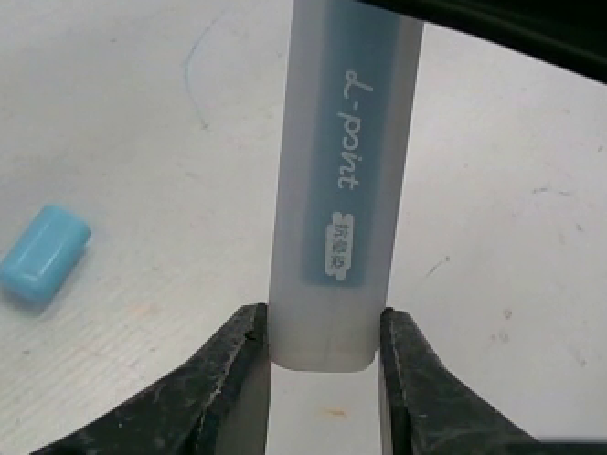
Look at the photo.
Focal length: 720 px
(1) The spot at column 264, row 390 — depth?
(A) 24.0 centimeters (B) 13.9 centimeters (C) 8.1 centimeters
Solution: B
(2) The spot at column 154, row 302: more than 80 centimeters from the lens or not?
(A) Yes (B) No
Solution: B
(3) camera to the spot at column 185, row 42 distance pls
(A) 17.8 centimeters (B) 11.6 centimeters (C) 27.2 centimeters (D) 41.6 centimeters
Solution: D
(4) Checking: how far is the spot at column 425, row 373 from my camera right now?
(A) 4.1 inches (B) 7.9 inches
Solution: A
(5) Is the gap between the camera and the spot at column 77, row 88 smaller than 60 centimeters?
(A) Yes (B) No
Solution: A
